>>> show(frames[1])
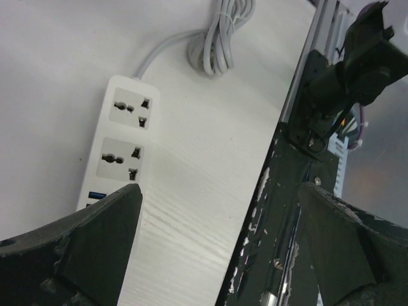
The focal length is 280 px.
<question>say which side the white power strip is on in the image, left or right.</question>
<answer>left</answer>
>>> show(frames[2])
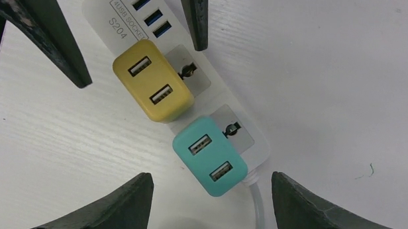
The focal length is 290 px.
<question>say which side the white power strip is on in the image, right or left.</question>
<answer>left</answer>
